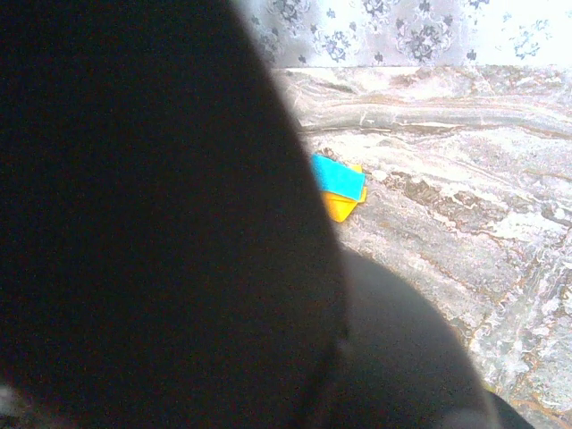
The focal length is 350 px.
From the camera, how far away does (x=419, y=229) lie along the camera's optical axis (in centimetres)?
34.0

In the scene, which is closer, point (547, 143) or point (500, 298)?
point (500, 298)

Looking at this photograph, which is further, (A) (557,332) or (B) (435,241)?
(B) (435,241)

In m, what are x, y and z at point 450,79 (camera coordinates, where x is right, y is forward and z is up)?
(0.208, 0.440, 0.172)

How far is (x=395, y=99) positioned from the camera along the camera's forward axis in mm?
446

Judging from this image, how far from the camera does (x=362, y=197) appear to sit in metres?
0.377

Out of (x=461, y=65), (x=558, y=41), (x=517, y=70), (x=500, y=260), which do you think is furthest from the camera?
(x=461, y=65)

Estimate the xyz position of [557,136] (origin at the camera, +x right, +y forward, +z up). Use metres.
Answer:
(0.276, 0.353, 0.080)

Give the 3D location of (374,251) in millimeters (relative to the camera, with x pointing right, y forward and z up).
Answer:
(85, 340, -36)

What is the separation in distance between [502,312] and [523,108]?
0.240 m

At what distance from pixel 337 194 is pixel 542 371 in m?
0.230

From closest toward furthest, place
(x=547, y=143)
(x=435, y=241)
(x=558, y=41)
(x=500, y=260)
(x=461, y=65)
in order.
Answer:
1. (x=500, y=260)
2. (x=435, y=241)
3. (x=547, y=143)
4. (x=558, y=41)
5. (x=461, y=65)

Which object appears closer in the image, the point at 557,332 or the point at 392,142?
the point at 557,332

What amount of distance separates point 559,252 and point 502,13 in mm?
272

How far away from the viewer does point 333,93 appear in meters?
0.486

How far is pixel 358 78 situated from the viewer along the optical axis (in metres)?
0.490

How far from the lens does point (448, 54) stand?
17.43 inches

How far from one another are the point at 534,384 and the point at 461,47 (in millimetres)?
378

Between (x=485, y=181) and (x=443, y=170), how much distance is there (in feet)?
0.137

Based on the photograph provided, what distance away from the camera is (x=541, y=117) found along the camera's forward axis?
0.371m

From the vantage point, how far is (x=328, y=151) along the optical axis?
1.409 feet

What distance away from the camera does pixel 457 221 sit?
0.333 m

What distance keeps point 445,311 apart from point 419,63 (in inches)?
13.30
